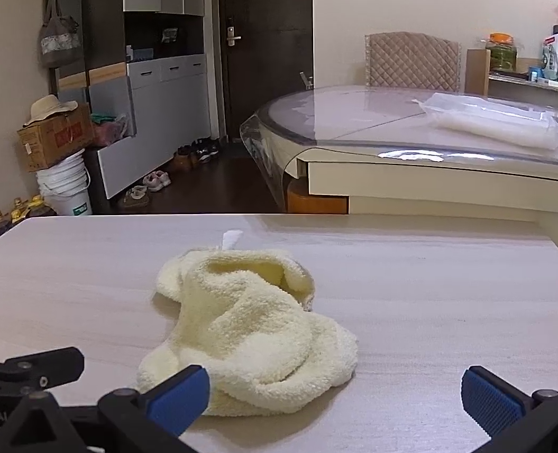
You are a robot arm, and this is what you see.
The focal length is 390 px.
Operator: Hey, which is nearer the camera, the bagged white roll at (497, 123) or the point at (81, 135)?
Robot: The bagged white roll at (497, 123).
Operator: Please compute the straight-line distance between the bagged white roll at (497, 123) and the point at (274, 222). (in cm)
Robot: Approximately 31.1 centimeters.
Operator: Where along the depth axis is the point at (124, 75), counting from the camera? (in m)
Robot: Approximately 2.291 meters.
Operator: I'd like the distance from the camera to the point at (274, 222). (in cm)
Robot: Approximately 47.0 centimeters.
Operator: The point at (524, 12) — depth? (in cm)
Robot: Approximately 140.8 centimeters.
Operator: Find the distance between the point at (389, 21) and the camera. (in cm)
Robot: Approximately 163.6 centimeters.
